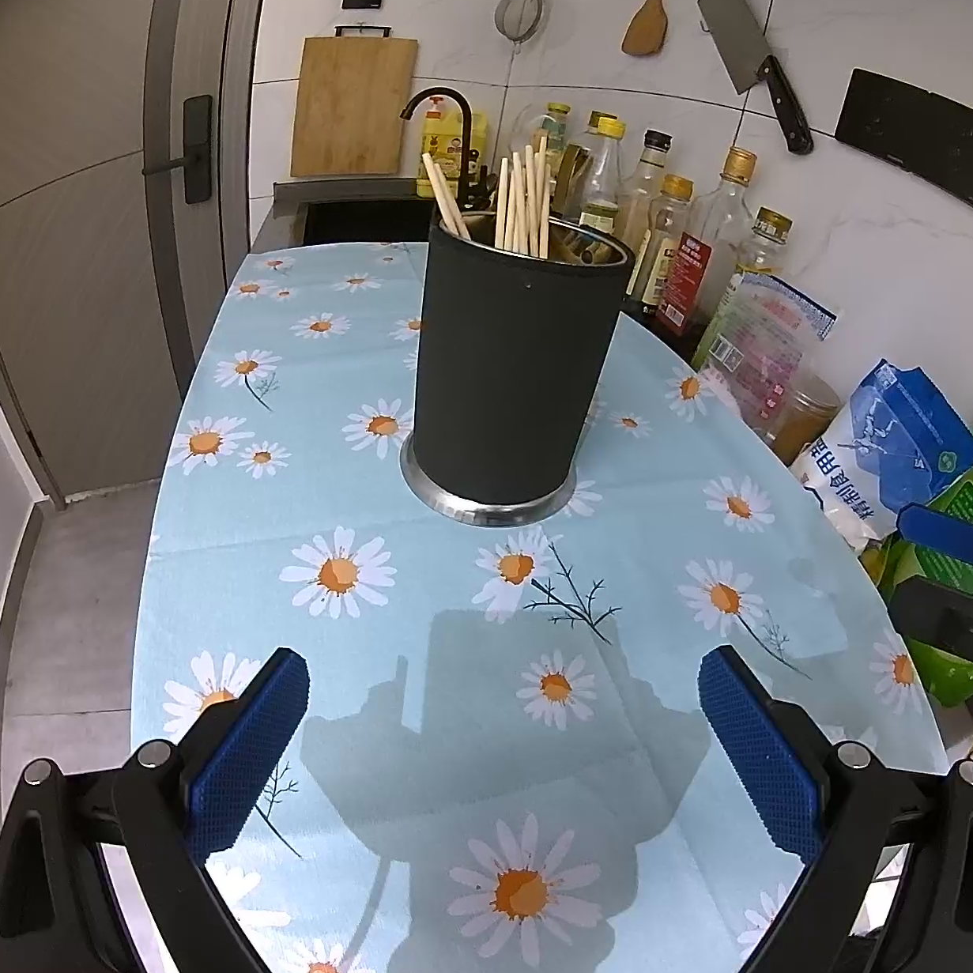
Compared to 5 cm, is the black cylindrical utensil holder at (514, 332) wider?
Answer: Yes
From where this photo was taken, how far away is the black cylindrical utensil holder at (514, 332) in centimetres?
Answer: 21.3 cm
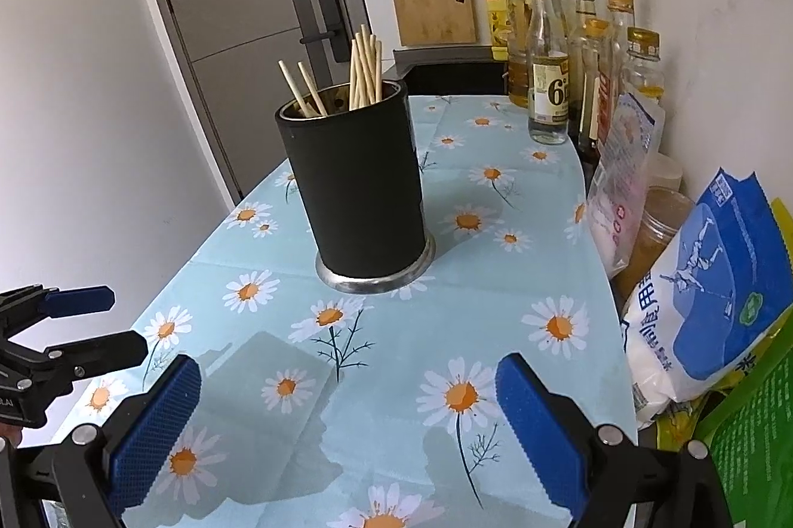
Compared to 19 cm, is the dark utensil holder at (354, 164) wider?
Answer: No
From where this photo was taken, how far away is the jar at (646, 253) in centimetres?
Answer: 20.3 cm
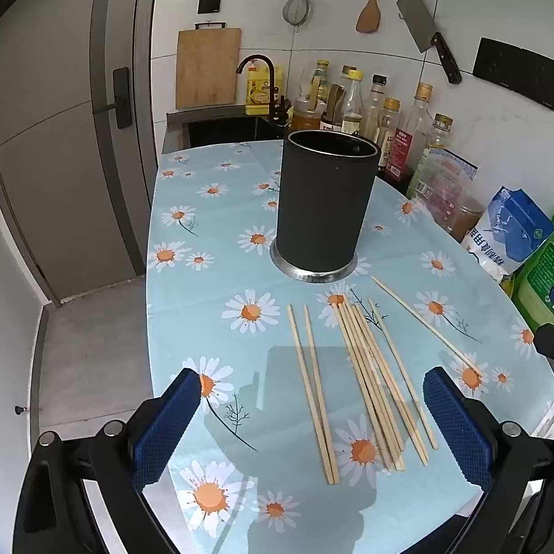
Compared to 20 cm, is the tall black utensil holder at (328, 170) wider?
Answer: No
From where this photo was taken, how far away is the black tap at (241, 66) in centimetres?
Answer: 70.8 cm
